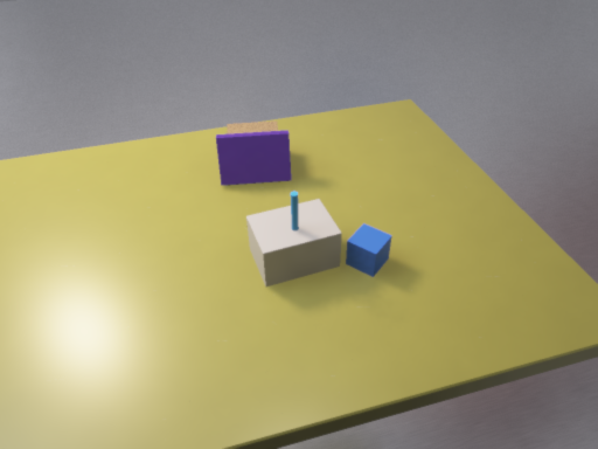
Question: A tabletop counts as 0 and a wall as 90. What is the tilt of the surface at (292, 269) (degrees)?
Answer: 90 degrees.

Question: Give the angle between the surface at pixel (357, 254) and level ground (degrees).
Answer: 90 degrees.

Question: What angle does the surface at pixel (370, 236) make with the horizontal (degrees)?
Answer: 0 degrees.

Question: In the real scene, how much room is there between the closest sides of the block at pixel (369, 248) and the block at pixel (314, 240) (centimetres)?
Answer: 0.9cm.

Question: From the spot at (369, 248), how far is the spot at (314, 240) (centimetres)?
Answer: 7.2cm.

